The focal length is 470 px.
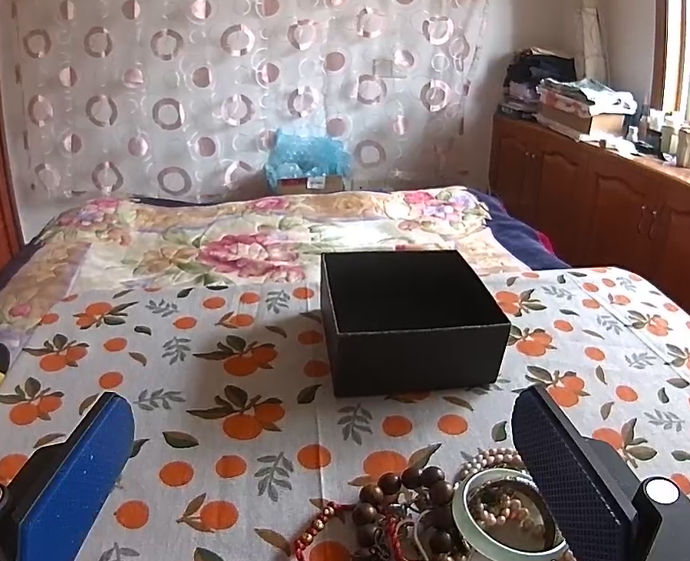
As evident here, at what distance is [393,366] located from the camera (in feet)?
1.062

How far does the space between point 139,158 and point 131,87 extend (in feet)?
1.099

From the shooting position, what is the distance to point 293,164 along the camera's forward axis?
2.114 meters

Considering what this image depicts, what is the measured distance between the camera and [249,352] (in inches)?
14.82

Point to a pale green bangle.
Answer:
[510, 521]

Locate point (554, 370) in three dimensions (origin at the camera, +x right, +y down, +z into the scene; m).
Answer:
(0.176, 0.076, 0.364)

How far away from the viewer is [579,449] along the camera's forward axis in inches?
3.29

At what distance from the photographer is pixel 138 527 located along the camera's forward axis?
22.2 centimetres

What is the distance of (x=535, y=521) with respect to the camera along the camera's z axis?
236 millimetres

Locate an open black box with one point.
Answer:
[413, 320]

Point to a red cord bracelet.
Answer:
(312,531)

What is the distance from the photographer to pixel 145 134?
1.943m

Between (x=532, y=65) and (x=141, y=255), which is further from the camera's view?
(x=532, y=65)

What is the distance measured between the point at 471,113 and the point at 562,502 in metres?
2.391

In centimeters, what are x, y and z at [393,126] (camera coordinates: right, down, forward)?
(23.6, -73.4, 217.2)

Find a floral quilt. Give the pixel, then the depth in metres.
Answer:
(262, 237), 1.312 metres

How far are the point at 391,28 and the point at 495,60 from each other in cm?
58.2

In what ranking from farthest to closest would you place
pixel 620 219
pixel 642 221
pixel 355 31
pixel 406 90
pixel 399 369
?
pixel 406 90, pixel 355 31, pixel 620 219, pixel 642 221, pixel 399 369

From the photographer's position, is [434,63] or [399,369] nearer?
[399,369]

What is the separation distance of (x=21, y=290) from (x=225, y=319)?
73.1 centimetres

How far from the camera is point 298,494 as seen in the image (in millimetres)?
258
